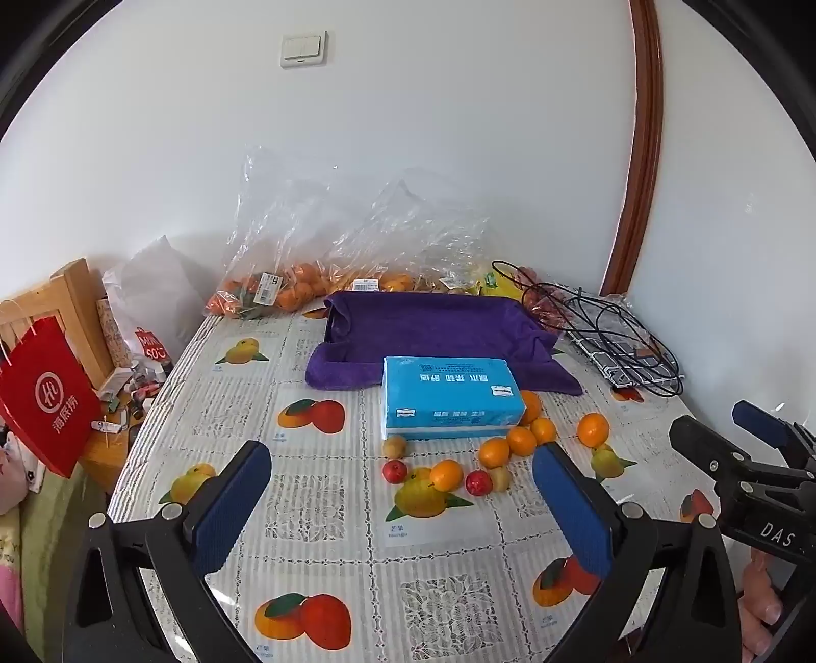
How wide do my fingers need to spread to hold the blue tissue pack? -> about 92 mm
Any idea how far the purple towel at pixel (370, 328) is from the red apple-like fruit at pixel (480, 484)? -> about 317 mm
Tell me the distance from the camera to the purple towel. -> about 516 mm
